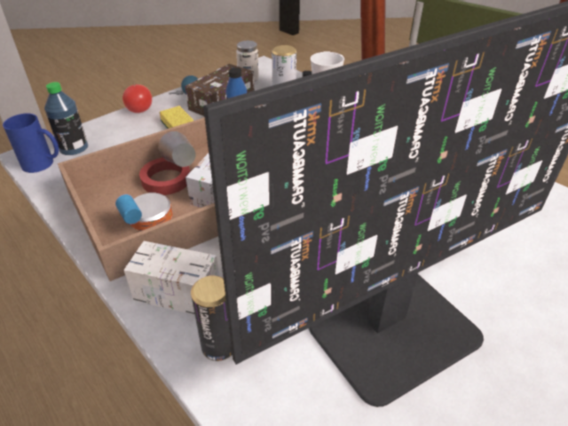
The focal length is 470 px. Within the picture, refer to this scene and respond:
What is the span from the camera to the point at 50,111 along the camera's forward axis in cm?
101.9

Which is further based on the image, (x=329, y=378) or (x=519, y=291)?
(x=519, y=291)

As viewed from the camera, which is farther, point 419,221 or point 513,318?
point 513,318

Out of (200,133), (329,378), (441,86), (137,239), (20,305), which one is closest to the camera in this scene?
(441,86)

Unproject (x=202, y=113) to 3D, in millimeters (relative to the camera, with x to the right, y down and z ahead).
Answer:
(-215, -263, 1227)

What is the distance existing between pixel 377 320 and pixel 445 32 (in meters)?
1.558

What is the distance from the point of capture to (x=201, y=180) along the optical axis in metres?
0.895

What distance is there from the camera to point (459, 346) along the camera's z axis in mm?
700

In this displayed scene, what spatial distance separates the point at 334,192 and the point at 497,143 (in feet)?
0.766

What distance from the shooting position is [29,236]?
80.80 inches

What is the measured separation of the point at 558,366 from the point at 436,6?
157.3 centimetres

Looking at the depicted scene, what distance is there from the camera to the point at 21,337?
165.0 cm

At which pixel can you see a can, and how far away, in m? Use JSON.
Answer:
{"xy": [211, 318], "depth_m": 0.613}

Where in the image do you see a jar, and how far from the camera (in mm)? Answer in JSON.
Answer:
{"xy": [248, 57], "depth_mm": 1325}

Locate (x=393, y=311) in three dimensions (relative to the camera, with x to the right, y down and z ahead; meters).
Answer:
(0.159, 0.145, 0.701)

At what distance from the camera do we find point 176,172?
40.77 inches

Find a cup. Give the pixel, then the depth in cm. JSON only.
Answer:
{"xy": [177, 149], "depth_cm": 91.6}

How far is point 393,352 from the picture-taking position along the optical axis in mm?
690

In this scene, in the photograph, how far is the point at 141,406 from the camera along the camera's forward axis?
57.73 inches

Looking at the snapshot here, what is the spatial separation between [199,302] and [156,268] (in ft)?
0.494
